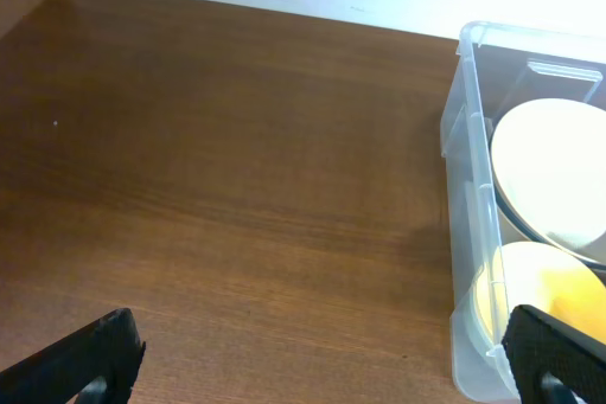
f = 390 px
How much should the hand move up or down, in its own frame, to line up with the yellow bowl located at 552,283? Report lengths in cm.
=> down: 15.4
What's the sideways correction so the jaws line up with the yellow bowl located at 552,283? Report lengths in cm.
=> right: 20.2
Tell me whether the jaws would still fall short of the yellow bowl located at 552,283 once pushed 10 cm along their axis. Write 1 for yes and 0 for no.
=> 1
